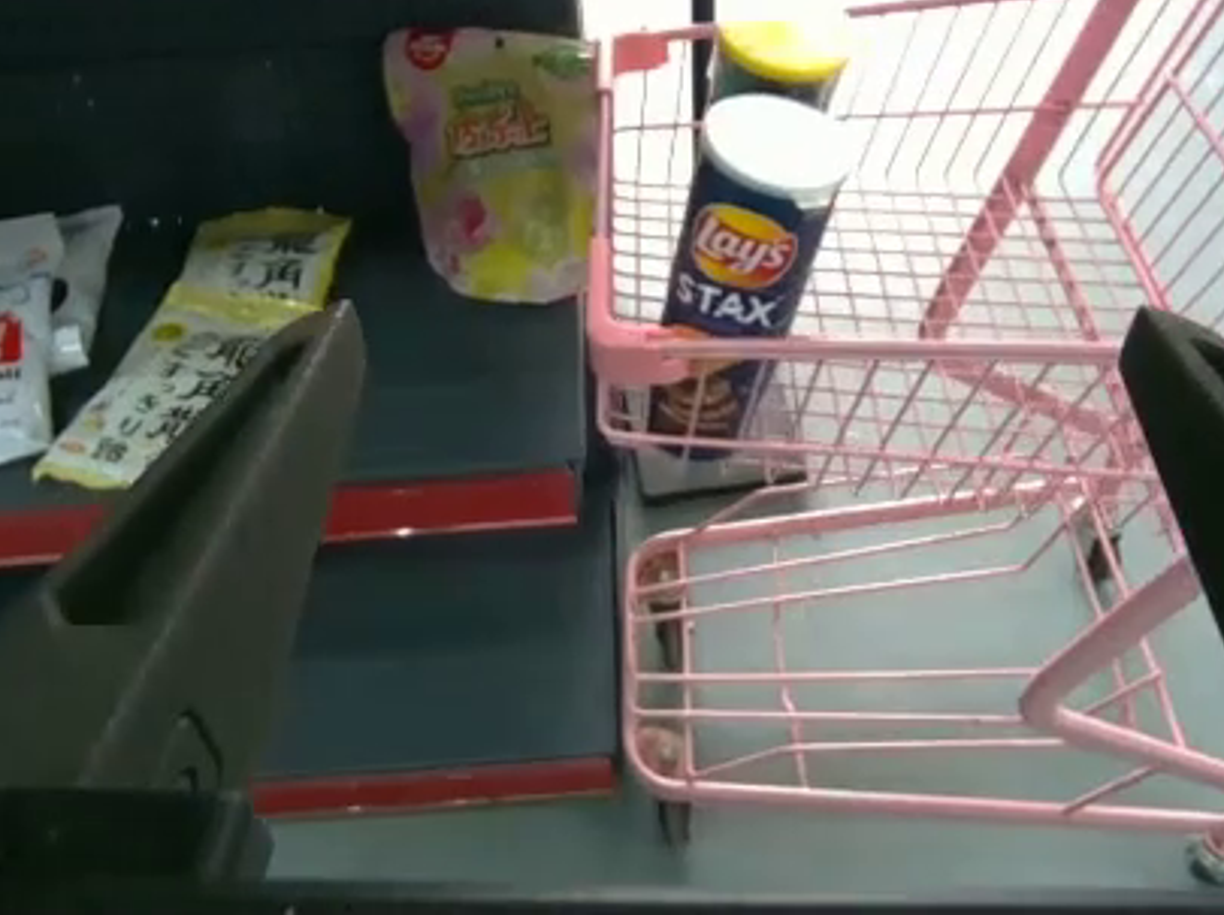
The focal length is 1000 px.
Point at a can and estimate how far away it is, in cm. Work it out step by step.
Location: (775, 55)
Opposite edges: (714, 61), (844, 61)
Size in pixels = 844 - 714 = 130 px
True size ≈ 6.5 cm
Distance from the camera = focal length · true size / size in pixels = 1000 · 6.5 / 130 = 50.0 cm
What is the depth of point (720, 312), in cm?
48.5
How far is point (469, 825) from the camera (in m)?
1.016
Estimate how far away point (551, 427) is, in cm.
71.9
